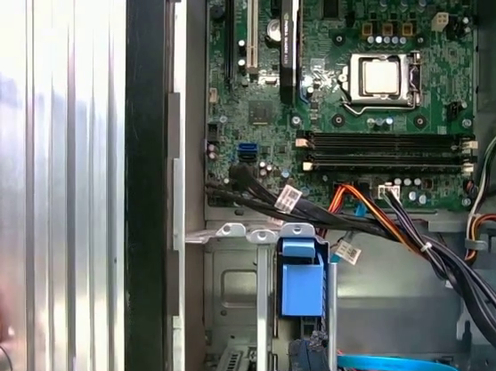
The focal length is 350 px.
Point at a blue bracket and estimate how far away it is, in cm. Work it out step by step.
Location: (305, 262)
Endpoints: (304, 238), (304, 316)
Span in the image = 316 − 238 = 78 px
Physical span ≈ 4.0 cm
Depth = focal length × physical span ÷ span in the image = 350 × 4.0 ÷ 78 = 17.9 cm
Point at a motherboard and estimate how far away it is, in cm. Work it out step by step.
Location: (333, 92)
Endpoints: (207, 105), (473, 105)
Span in the image = 473 − 207 = 266 px
Physical span ≈ 24.4 cm
Depth = focal length × physical span ÷ span in the image = 350 × 24.4 ÷ 266 = 32.1 cm
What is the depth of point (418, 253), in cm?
26.9
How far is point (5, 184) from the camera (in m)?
0.335
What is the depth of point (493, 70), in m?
0.307
